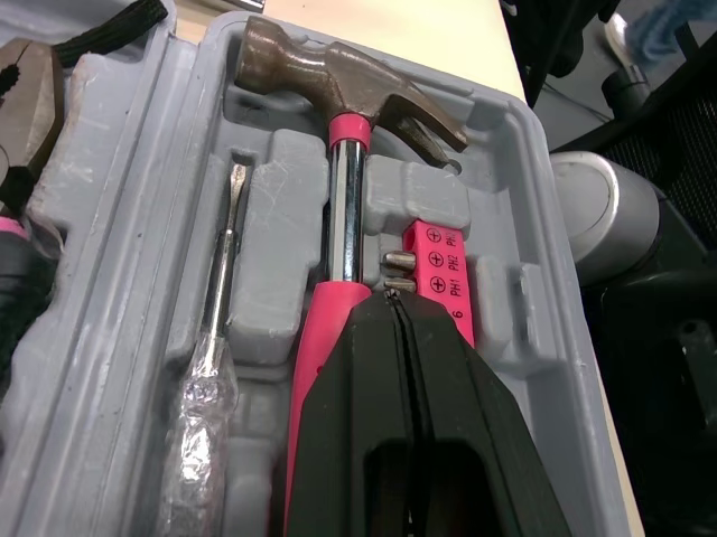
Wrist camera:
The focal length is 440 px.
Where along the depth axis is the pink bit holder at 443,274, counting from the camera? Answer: Maybe 12.1 centimeters.
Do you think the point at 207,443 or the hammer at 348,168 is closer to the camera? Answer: The point at 207,443 is the nearer one.
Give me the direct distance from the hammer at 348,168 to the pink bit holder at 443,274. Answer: About 4.0 centimeters, straight-line.
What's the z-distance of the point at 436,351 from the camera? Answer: It's about 7.0 centimeters away.
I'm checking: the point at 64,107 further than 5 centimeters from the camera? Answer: yes
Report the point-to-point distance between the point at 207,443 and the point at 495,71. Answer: My estimate is 17.8 centimeters.
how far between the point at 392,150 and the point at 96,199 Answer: About 9.1 centimeters, straight-line.
